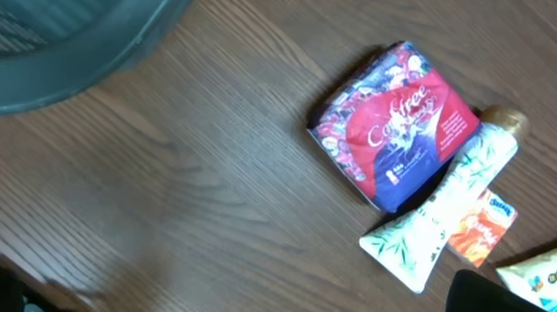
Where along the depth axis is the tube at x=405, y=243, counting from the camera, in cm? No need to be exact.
40

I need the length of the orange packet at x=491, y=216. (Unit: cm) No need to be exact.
7

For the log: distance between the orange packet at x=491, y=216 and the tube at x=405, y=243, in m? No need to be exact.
0.11

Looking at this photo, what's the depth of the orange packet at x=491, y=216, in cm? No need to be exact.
43

